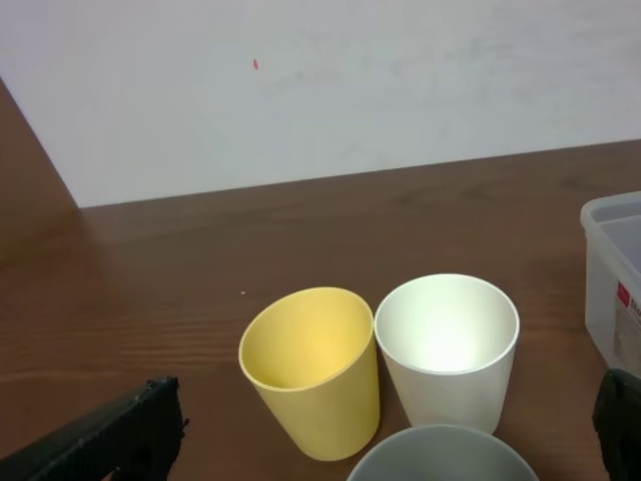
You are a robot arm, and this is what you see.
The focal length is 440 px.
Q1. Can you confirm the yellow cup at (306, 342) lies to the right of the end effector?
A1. Nope

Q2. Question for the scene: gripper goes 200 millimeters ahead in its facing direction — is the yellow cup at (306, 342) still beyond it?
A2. Nope

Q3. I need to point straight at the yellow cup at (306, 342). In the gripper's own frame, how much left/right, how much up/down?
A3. Left 47 millimeters and down 107 millimeters

